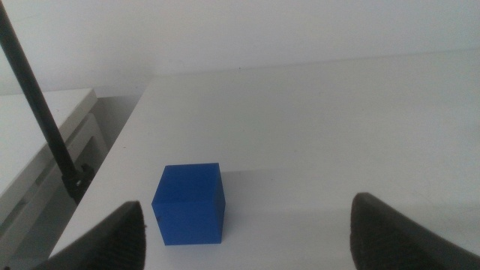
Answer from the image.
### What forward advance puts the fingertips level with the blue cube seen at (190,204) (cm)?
11.7 cm

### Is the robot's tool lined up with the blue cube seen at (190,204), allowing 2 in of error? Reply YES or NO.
NO

